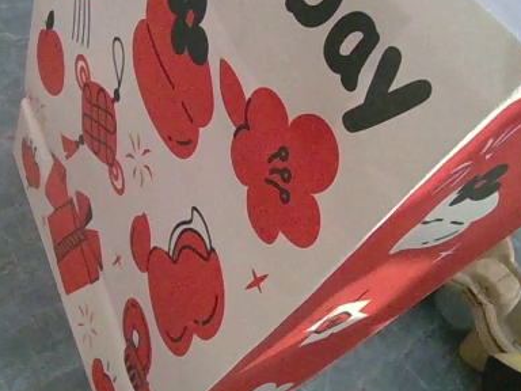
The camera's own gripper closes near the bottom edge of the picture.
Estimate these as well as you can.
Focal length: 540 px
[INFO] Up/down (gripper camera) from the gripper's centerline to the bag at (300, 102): up
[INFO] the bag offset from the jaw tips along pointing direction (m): 0.048
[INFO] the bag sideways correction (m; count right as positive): 0.019
